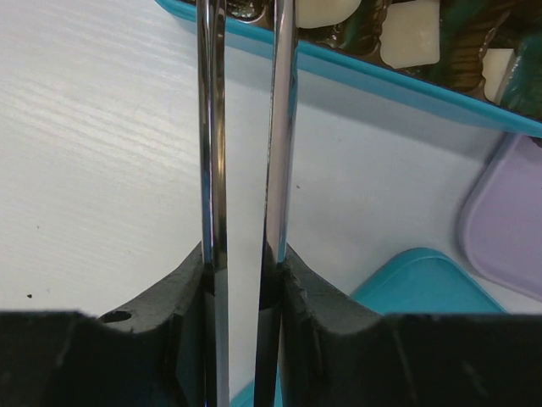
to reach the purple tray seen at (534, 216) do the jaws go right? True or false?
true
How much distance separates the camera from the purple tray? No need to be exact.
Depth: 0.20 meters.
